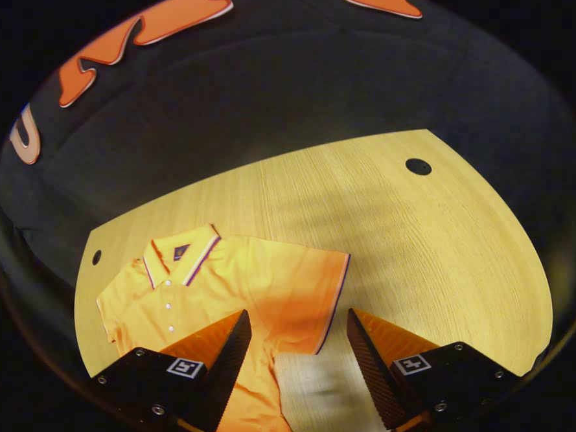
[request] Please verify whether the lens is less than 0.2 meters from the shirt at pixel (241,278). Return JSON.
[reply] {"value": false}
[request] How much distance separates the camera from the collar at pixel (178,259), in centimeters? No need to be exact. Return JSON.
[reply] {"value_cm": 32}
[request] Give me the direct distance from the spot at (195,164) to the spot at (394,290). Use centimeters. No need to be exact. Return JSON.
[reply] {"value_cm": 45}
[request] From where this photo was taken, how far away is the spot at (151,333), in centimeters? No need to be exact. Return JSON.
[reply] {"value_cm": 22}
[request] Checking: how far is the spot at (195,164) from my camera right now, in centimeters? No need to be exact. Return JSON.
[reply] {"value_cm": 41}
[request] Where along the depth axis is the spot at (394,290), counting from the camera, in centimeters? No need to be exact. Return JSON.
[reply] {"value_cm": 21}
